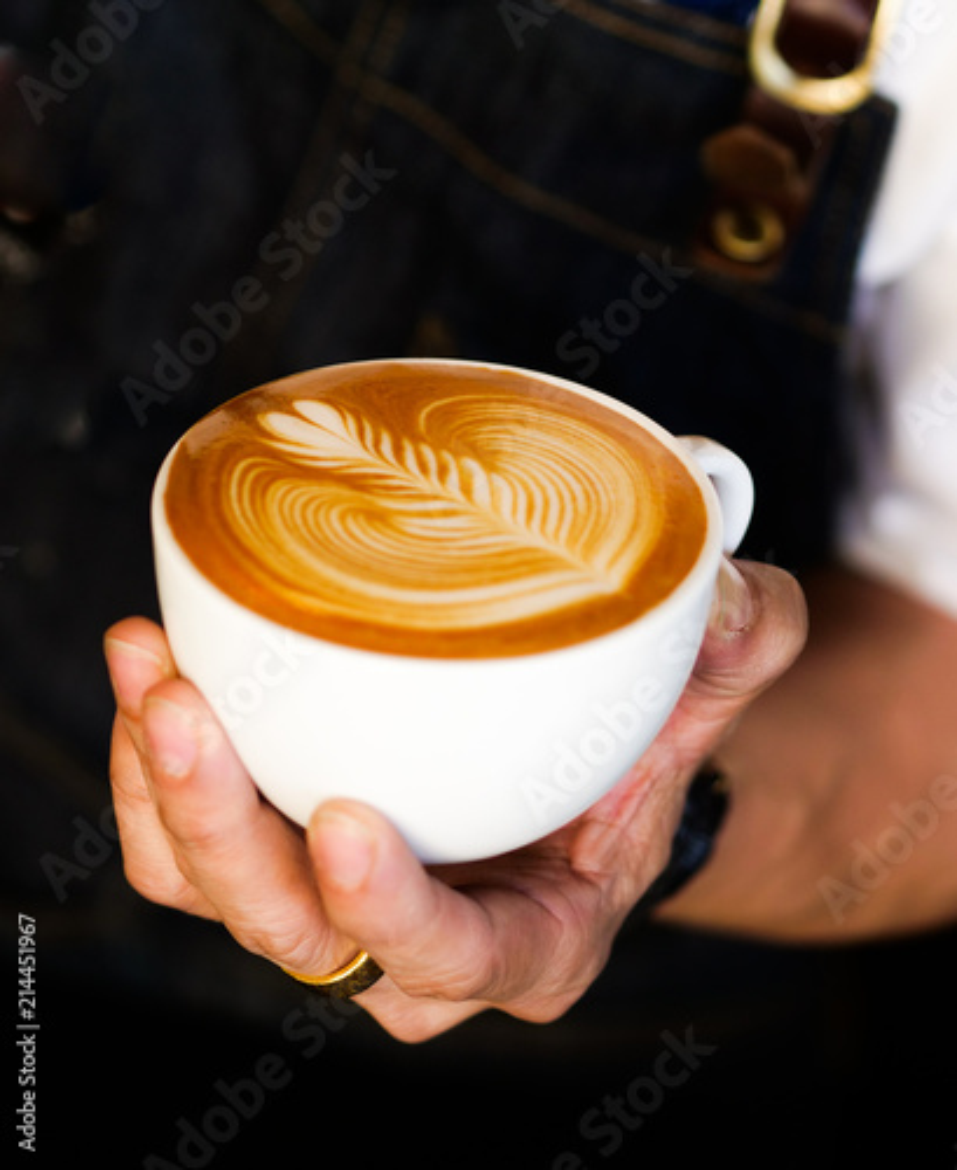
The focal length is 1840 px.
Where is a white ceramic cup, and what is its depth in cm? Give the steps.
Location: (448, 710)
Edge pixels: (223, 724), (696, 654)
Apparent span = √((696 - 223)² + (724 - 654)²) = 478 px
True span ≈ 8.4 cm
Distance from the camera = focal length · true span / apparent span = 1840 · 8.4 / 478 = 32.3 cm
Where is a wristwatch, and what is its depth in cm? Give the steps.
Location: (691, 838)
Edge pixels: (646, 916), (721, 775)
Apparent span = √((721 - 646)² + (916 - 775)²) = 160 px
True span ≈ 4.0 cm
Distance from the camera = focal length · true span / apparent span = 1840 · 4.0 / 160 = 46.0 cm
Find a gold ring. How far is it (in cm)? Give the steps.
Location: (345, 976)
Edge pixels: (288, 974), (382, 972)
Apparent span = √((382 - 288)² + (974 - 972)²) = 94 px
True span ≈ 2.0 cm
Distance from the camera = focal length · true span / apparent span = 1840 · 2.0 / 94 = 39.1 cm
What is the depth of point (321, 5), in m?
0.504
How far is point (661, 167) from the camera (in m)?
0.468
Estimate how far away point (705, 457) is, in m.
0.365
